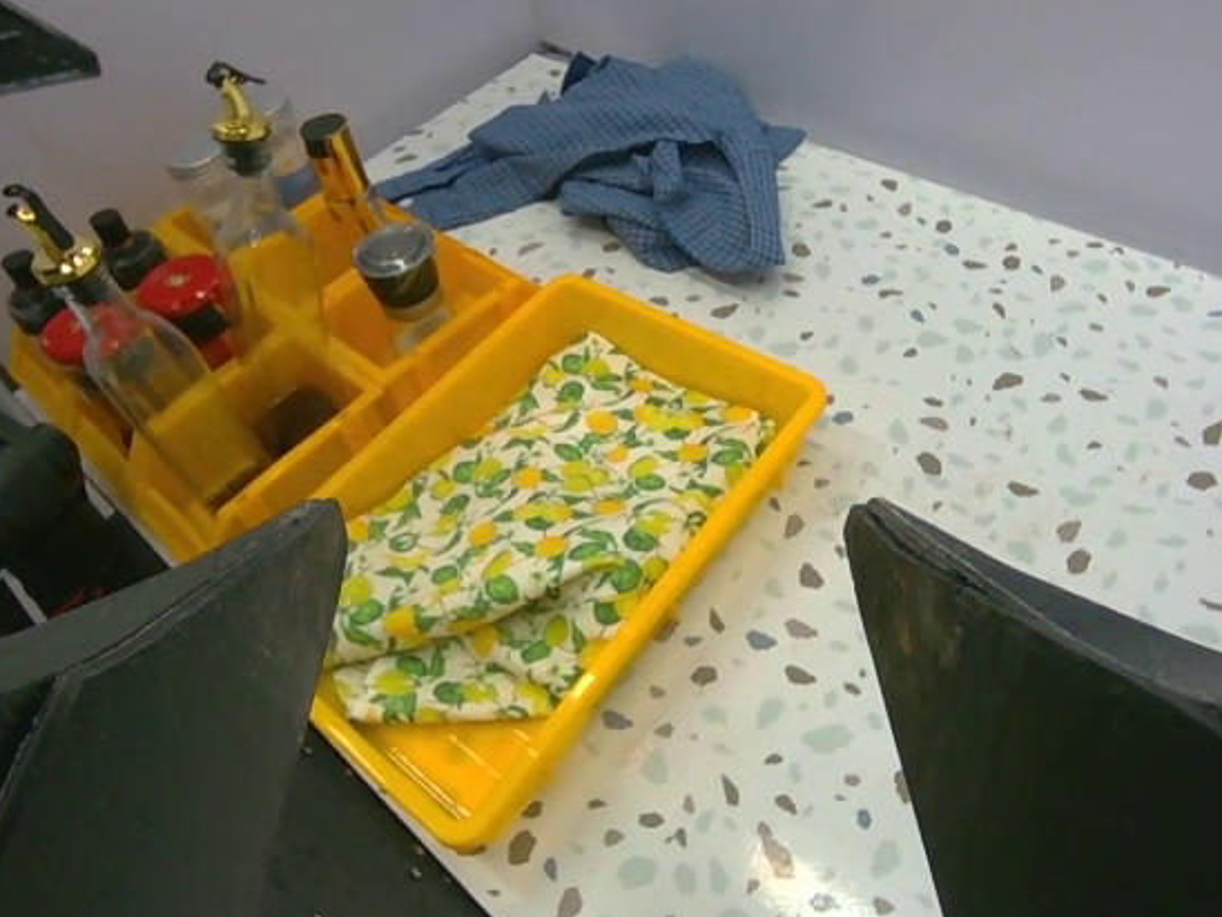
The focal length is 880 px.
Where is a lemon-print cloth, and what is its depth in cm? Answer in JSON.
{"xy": [505, 563], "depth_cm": 54.3}
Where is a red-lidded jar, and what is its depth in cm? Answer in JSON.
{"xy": [177, 291], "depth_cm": 64.5}
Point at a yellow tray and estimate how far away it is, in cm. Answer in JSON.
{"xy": [460, 779], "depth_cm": 51.4}
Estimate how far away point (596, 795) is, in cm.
50.2
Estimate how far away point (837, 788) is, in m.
0.487
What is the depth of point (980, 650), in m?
0.095
